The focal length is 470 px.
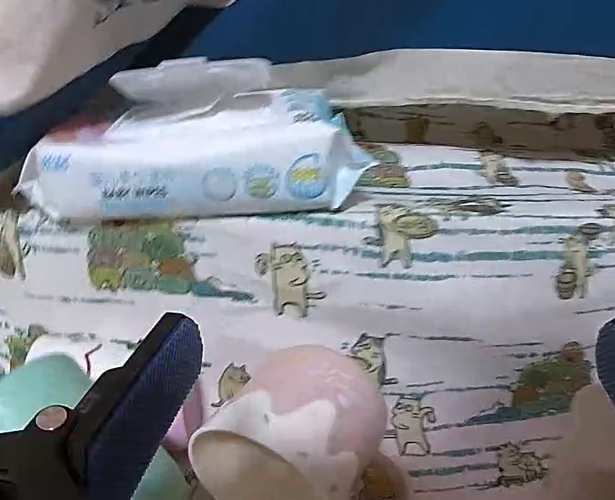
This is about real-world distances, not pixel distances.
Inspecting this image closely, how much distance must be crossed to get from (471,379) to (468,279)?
0.08 metres

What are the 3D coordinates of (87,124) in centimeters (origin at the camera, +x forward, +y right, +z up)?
(27.9, -14.7, 7.5)

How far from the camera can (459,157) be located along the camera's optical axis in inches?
14.52

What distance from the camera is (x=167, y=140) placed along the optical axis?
0.845 ft

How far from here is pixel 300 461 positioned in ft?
0.64

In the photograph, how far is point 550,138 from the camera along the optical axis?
0.41 m

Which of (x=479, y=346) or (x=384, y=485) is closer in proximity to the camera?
(x=384, y=485)

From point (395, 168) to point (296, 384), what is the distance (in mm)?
200

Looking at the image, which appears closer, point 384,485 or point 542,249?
point 384,485

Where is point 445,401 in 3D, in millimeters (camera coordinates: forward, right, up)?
(322, 96, -113)

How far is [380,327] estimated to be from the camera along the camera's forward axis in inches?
12.04

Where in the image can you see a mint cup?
(36, 405)

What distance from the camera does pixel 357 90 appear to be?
34.7 cm

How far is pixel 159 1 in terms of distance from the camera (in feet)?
0.88

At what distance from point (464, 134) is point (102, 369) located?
0.36 meters

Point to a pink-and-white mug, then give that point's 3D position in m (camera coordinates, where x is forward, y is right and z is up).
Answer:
[290, 435], at (0.204, -0.010, -0.084)

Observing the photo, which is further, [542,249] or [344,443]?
[542,249]

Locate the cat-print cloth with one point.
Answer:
(474, 259)

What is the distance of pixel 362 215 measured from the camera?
0.29m

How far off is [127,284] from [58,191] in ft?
0.24
